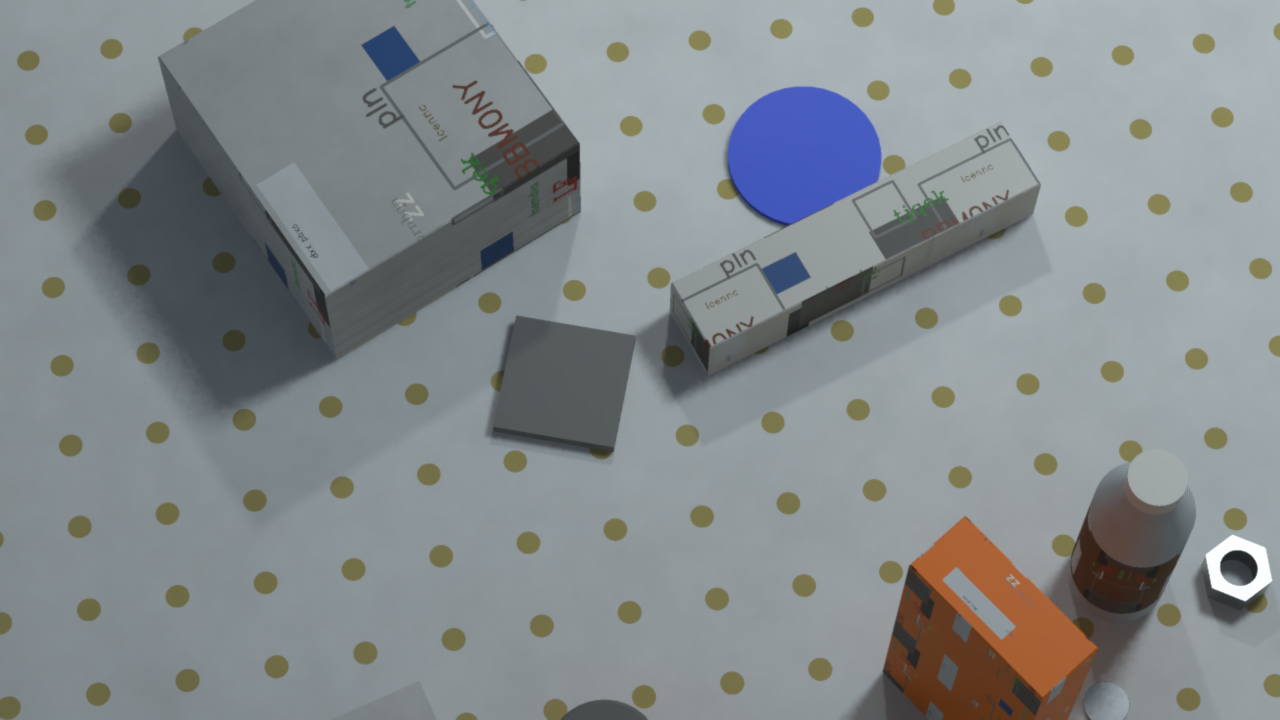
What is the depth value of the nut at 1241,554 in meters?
In this image, the depth of the nut at 1241,554 is roughly 1.87 m.
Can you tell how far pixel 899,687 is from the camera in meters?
Pixel 899,687 appears at a camera distance of 1.85 m.
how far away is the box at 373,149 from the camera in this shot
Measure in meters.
The camera sees the box at 373,149 at a depth of 1.87 m.
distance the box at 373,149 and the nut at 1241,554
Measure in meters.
In the real scene, the box at 373,149 and the nut at 1241,554 are separated by 0.51 m, point to point.
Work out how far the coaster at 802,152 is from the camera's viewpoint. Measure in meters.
The estimated depth of the coaster at 802,152 from the camera is 1.96 m.
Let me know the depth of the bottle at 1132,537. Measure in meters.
The z-distance from the camera to the bottle at 1132,537 is 1.76 m.
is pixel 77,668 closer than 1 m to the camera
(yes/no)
No
